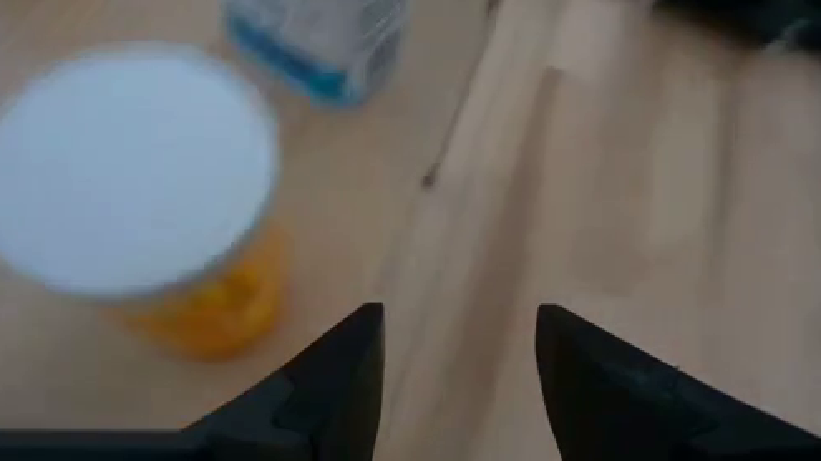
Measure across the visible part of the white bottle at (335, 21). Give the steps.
Real size ≈ 5.2 cm
Endpoints: (226, 21), (403, 21)
Apparent size = 403 - 226 = 177 px
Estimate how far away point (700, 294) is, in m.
0.33
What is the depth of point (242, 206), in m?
0.08
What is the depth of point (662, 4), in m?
0.42
